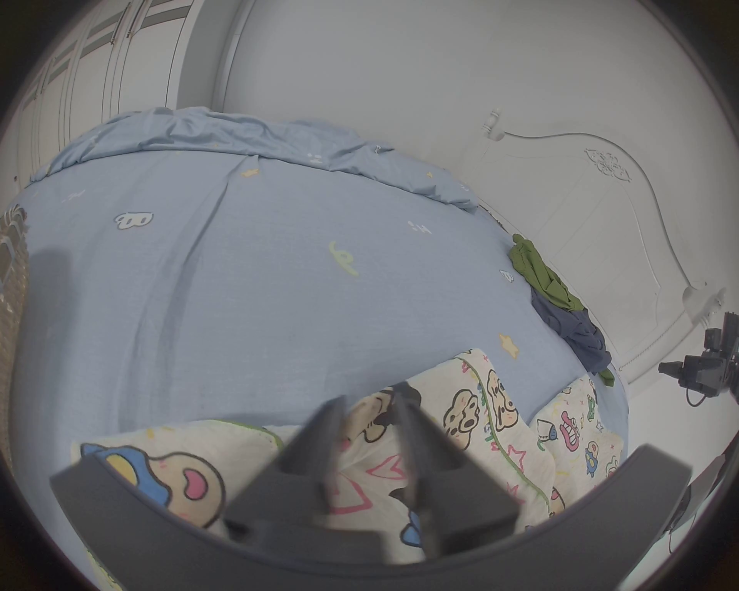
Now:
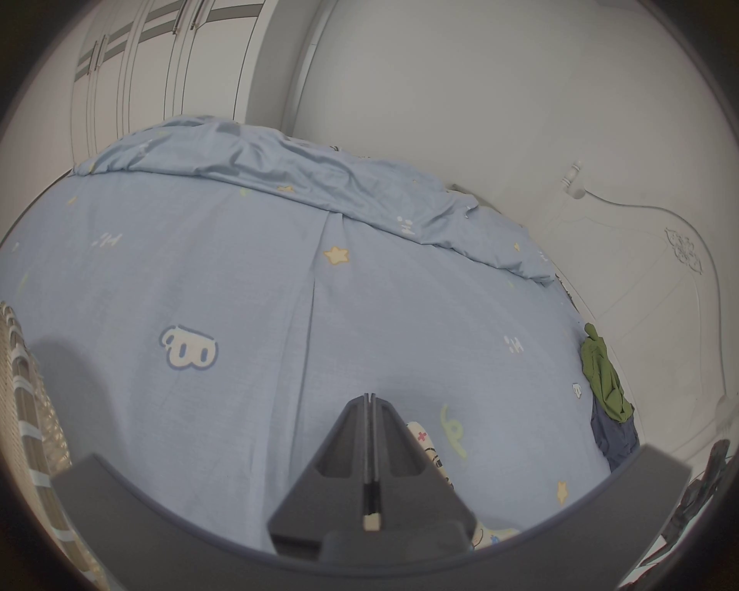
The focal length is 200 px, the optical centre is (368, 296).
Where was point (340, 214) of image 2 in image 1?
[256, 155]
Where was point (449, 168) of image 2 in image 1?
[377, 133]
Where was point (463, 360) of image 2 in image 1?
[357, 224]
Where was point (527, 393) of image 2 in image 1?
[435, 256]
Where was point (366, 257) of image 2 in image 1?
[275, 173]
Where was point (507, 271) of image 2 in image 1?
[423, 196]
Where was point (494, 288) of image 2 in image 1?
[403, 199]
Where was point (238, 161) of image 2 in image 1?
[173, 132]
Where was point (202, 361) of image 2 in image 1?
[141, 223]
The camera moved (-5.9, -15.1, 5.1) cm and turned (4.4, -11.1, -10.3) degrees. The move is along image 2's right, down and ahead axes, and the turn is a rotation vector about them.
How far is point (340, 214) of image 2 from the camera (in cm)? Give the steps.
In image 1: (256, 155)
Lens distortion: too large to triangulate
Depth by eye ≈ 33.4 cm
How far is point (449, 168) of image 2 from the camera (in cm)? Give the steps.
In image 1: (377, 133)
Lens distortion: too large to triangulate
Depth by eye ≈ 118.4 cm
